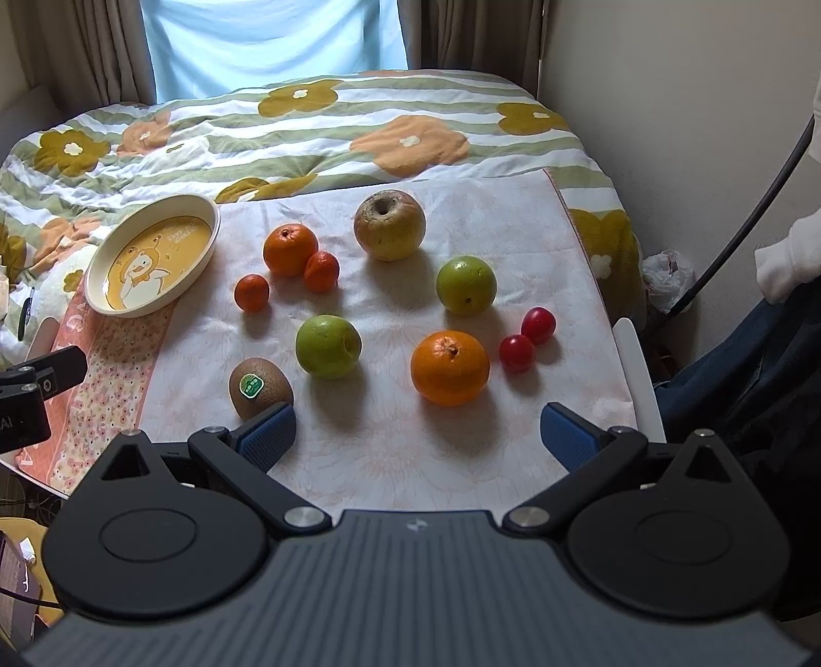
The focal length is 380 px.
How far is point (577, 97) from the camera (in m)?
1.065
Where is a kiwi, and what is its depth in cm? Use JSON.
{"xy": [275, 390], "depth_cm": 27.7}
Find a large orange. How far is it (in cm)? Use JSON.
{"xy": [449, 364], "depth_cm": 27.7}
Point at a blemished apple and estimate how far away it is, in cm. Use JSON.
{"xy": [329, 344], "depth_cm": 29.0}
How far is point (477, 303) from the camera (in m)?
0.335
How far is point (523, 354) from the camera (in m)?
0.309
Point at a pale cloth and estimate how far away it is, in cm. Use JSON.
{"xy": [372, 445], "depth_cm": 28.5}
